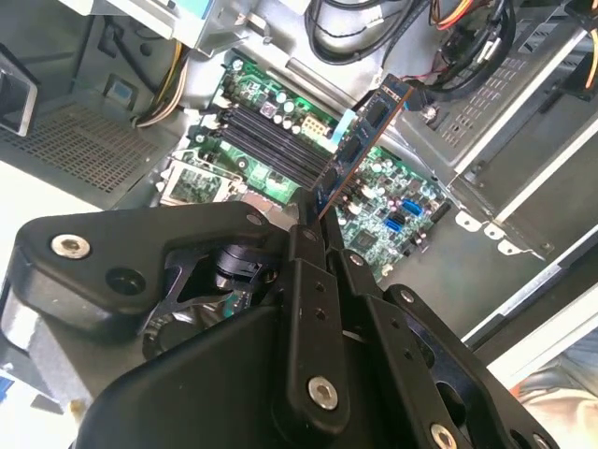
[INFO] the ram @ (363,142) → the spot at pixel (403,251) length: 26 cm
[INFO] distant one of the spot at pixel (403,251), the ram @ (363,142): the spot at pixel (403,251)
[INFO] measured distance the spot at pixel (266,146) to the spot at pixel (65,174): 16 cm
[INFO] straight-line distance the spot at pixel (561,368) to the spot at pixel (555,222): 83 cm
[INFO] dist the spot at pixel (33,42) to the spot at pixel (322,267): 25 cm
